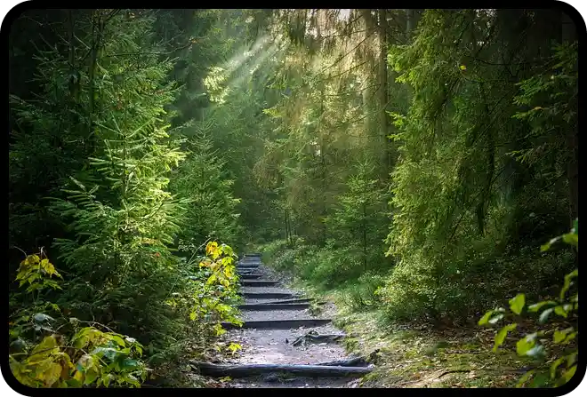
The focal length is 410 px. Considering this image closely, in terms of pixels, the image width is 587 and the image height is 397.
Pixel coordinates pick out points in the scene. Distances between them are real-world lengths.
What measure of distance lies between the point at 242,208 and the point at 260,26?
10.6 m

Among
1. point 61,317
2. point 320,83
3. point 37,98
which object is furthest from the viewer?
point 320,83

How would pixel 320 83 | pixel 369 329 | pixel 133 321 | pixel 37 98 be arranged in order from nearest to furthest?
pixel 133 321 → pixel 37 98 → pixel 369 329 → pixel 320 83

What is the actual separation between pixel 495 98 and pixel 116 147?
4.48m

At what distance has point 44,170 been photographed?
4.37 meters

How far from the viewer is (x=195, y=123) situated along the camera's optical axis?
10.4 m

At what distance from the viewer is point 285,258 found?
15.4 m

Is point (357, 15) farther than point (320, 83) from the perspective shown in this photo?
No

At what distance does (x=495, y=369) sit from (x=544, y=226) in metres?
3.29

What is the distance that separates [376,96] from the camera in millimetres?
9227

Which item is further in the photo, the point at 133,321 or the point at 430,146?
the point at 430,146

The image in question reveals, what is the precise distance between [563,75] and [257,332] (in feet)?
18.7

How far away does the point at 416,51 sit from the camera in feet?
15.8

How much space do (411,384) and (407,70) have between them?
3.45 meters

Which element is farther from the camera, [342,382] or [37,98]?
[37,98]

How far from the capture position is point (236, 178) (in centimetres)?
1212

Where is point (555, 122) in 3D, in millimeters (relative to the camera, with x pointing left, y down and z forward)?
(-2298, -671, 3607)

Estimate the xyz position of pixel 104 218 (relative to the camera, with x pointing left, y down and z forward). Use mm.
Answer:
(1977, 214, 4301)

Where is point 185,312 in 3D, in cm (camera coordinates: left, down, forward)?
(133, 140, 504)

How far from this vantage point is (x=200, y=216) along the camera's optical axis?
296 inches

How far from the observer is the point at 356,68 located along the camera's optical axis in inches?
292

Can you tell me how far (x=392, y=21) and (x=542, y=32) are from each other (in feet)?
8.25

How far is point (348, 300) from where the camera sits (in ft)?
26.9
